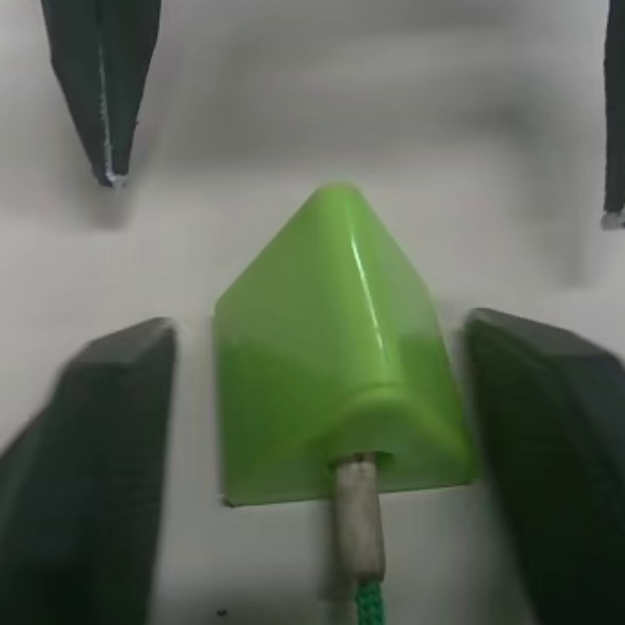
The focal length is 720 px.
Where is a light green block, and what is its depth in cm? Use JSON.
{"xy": [334, 370], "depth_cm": 7.8}
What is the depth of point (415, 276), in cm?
9.8
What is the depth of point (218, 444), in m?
0.095
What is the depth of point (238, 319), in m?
0.097
